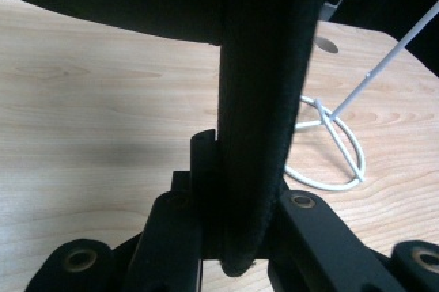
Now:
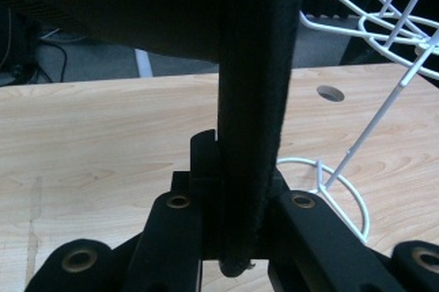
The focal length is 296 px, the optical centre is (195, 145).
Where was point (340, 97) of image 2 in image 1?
[334, 49]
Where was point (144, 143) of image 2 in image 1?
[127, 49]
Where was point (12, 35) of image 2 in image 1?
out of view
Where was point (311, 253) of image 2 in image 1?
on the gripper
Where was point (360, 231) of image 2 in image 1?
[358, 170]
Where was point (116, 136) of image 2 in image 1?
[92, 36]
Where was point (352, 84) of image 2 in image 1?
[345, 41]
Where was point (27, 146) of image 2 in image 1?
out of view
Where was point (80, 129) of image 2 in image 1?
[48, 20]
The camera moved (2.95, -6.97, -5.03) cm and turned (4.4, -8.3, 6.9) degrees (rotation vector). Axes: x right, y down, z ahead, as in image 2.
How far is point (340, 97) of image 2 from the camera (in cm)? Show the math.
Match in image 1: (334, 49)
Lens distortion: small
Corrected for the turn = (334, 49) rotated by (-4.4, 8.3, -6.9) degrees = (374, 48)
Parallax in y = 48 − 97 = -49 px
Pixels from centre = 48 − 145 = -97 px
Depth = (focal length × move down − pixels from centre × move ahead) ÷ parallax = (296 × (-6.97) − (-97) × (-5.03)) ÷ (-49) = (-2063.12 − 487.91) ÷ (-49) = -2551.03 ÷ (-49) = 52.1 cm
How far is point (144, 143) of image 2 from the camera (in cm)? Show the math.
Match in image 1: (127, 49)
Lens distortion: small
Corrected for the turn = (127, 49) rotated by (-4.4, 8.3, -6.9) degrees = (163, 81)
Parallax in y = 81 − 143 = -62 px
Pixels from centre = 81 − 145 = -64 px
Depth = (focal length × move down − pixels from centre × move ahead) ÷ parallax = (296 × (-6.97) − (-64) × (-5.03)) ÷ (-62) = (-2063.12 − 321.92) ÷ (-62) = -2385.04 ÷ (-62) = 38.5 cm
